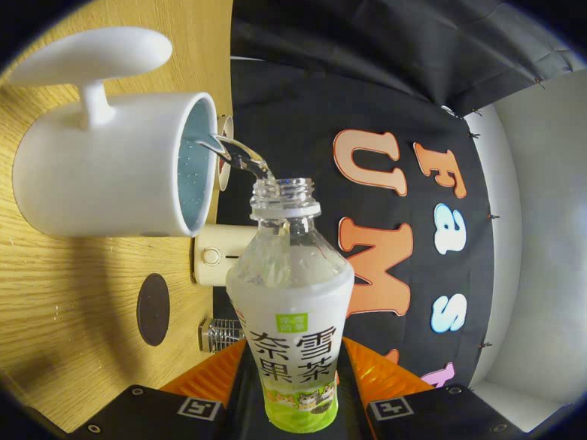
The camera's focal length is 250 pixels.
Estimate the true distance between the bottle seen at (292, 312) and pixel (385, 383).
Approximately 59 mm
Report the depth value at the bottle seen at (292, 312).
Approximately 84 mm
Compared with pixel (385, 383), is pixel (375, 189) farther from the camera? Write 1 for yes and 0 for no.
1
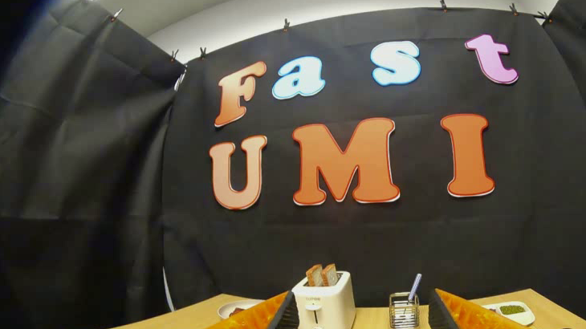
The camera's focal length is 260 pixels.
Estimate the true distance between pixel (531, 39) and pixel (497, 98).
Approximately 476 mm
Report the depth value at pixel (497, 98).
Approximately 651 mm
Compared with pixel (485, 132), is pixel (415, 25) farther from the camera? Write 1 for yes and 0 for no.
1
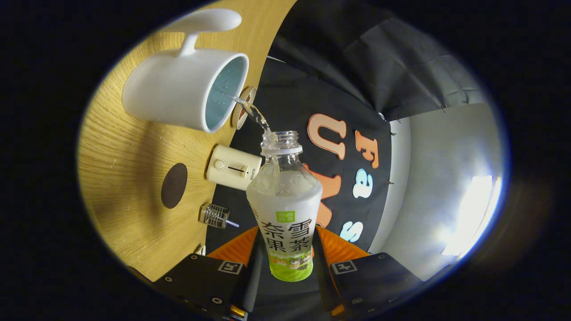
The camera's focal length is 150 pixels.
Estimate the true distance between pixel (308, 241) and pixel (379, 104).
Approximately 1563 mm
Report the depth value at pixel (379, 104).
Approximately 1131 mm
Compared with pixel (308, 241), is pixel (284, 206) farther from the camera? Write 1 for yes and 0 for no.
0
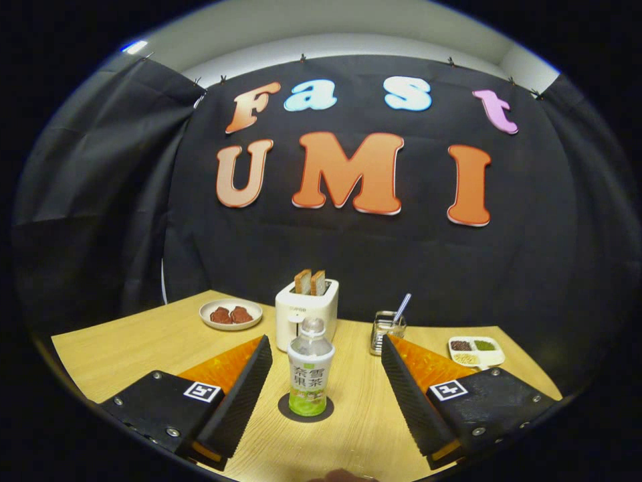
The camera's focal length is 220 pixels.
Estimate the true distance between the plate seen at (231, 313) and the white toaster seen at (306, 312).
Approximately 316 mm
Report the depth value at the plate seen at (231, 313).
Approximately 581 mm
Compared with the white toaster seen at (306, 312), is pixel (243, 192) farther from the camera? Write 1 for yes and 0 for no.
1
